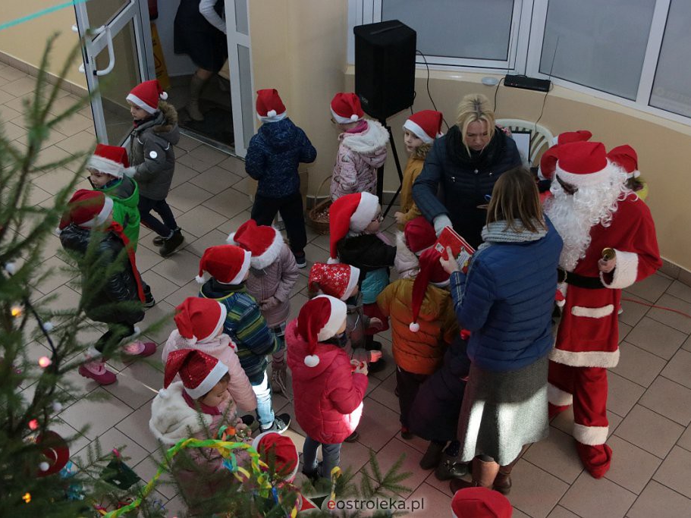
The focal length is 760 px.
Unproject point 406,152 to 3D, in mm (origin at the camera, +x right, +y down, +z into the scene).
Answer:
(468, -825, 5871)

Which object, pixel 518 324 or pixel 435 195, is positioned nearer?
pixel 518 324

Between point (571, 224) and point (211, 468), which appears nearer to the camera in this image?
point (211, 468)

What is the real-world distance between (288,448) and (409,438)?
1.37m

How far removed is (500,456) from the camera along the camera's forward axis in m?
3.50

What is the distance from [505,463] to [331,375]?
95cm

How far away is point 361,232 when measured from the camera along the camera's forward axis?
408cm

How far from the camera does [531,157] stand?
18.1 ft

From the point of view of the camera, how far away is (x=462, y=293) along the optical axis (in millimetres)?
3248

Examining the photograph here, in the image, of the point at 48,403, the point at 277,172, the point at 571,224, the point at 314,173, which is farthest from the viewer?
the point at 314,173

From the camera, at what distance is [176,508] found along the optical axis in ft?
12.4

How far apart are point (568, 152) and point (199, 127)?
4.44 m

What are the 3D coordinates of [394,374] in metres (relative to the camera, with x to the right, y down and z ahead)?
(0.29, 0.69, 4.54)

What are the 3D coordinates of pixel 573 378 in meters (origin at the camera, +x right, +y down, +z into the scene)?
(1.18, 0.62, 3.90)

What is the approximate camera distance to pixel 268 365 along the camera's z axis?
14.2ft

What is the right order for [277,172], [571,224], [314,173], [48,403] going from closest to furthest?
[48,403]
[571,224]
[277,172]
[314,173]

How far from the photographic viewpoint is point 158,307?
5003 millimetres

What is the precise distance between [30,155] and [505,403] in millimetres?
2463

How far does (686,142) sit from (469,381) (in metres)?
2.55

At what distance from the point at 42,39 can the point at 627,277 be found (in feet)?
20.5

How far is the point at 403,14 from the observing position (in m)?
5.60

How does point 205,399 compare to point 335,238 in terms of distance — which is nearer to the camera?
point 205,399

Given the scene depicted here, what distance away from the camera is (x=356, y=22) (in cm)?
550
